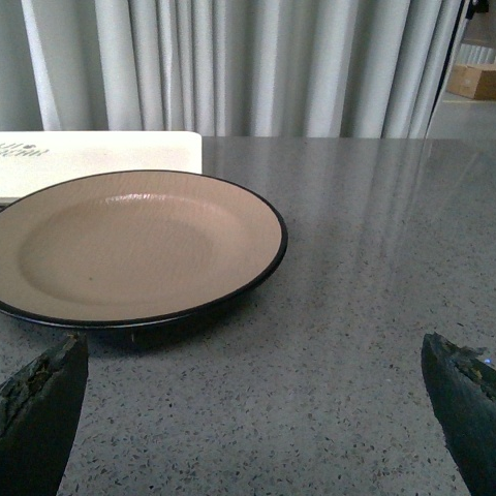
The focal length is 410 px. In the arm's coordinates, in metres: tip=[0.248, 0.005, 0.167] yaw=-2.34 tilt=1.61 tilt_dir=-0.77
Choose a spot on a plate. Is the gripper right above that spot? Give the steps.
Plate: pixel (134, 248)
Going straight down, the gripper lands: below the picture
Offset right in the picture ≈ -0.075 m
Offset up in the picture ≈ 0.218 m
Picture right, in the arm's axes = (cos(yaw), sin(yaw)) = (cos(-2.34), sin(-2.34)) = (-0.696, -0.718)
Picture up, in the arm's axes = (-sin(yaw), cos(yaw)) = (0.718, -0.696)
Move = offset right × picture right + offset up × picture up = -0.075 × (-0.696, -0.718) + 0.218 × (0.718, -0.696) = (0.209, -0.098) m
Goal = tip + move = (0.248, 0.005) + (0.209, -0.098) = (0.457, -0.093) m
Length of the move = √(0.209² + (-0.098)²) = 0.231 m
Lined up (within 0.02 m)? 0.231 ≥ 0.02, so no
